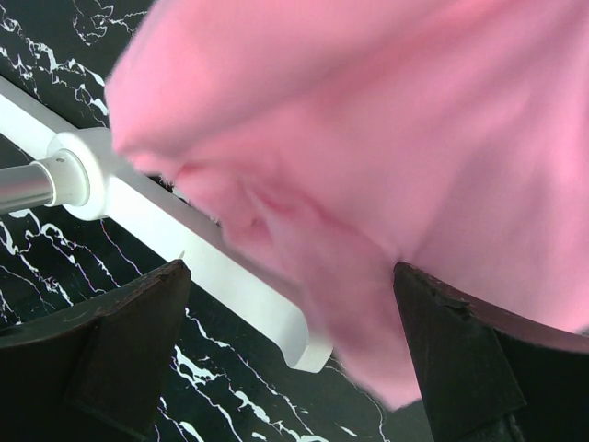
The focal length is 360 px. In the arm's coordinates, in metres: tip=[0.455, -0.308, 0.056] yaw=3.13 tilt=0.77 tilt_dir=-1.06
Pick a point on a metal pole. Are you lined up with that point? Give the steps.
Metal pole: pixel (25, 186)
Where the gripper would land if lowered vertically: (298, 266)
Error right in the image ≈ -0.149 m
Error up in the image ≈ 0.028 m
Image right, in the arm's axes = (cos(yaw), sin(yaw)) = (cos(3.13), sin(3.13)) = (-1.000, 0.012)
Image up, in the arm's axes = (-sin(yaw), cos(yaw)) = (-0.012, -1.000)
Move = error right * image right + error up * image up = -0.149 * (-1.000, 0.012) + 0.028 * (-0.012, -1.000) = (0.149, -0.030) m
New position = tip + move = (0.455, -0.308) + (0.149, -0.030) = (0.604, -0.338) m
Length of the move = sqrt(0.149^2 + (-0.030)^2) = 0.152 m
Lined up (within 0.02 m)? 0.152 >= 0.02, so no
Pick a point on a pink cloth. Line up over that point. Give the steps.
Pink cloth: pixel (354, 137)
Where the gripper would land if lowered vertically: (298, 266)
Error right in the image ≈ 0.023 m
Error up in the image ≈ 0.054 m
Image right, in the arm's axes = (cos(yaw), sin(yaw)) = (cos(3.13), sin(3.13)) = (-1.000, 0.012)
Image up, in the arm's axes = (-sin(yaw), cos(yaw)) = (-0.012, -1.000)
Move = error right * image right + error up * image up = 0.023 * (-1.000, 0.012) + 0.054 * (-0.012, -1.000) = (-0.024, -0.054) m
New position = tip + move = (0.455, -0.308) + (-0.024, -0.054) = (0.431, -0.362) m
Length of the move = sqrt((-0.024)^2 + (-0.054)^2) = 0.059 m
Lined up before moving (within 0.02 m)? 0.059 >= 0.02, so no
